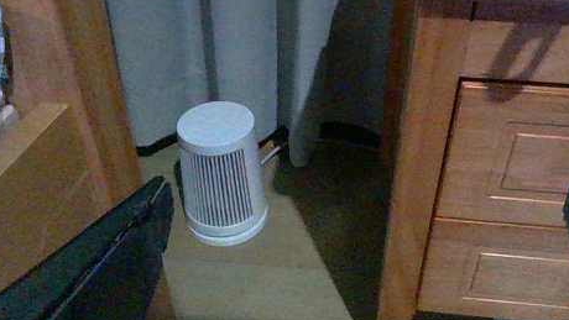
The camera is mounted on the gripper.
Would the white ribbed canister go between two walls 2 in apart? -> no
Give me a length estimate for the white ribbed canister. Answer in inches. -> 9.0 in
